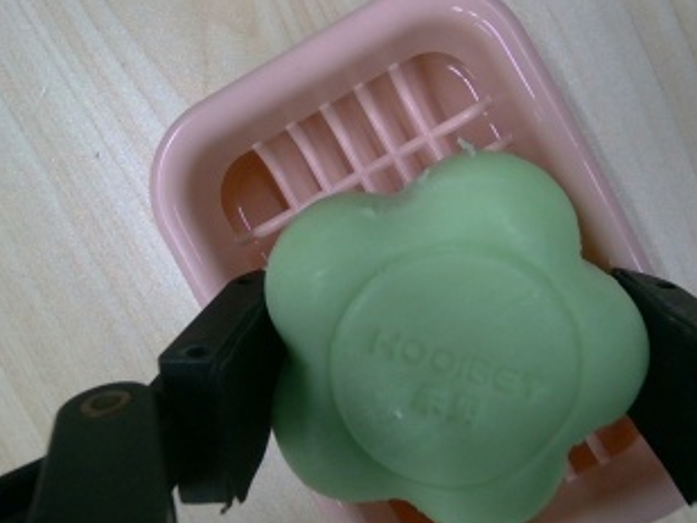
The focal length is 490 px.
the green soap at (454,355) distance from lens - 6 centimeters
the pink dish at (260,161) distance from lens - 12 centimeters
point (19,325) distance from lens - 15 centimeters
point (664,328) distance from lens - 7 centimeters
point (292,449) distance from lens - 7 centimeters
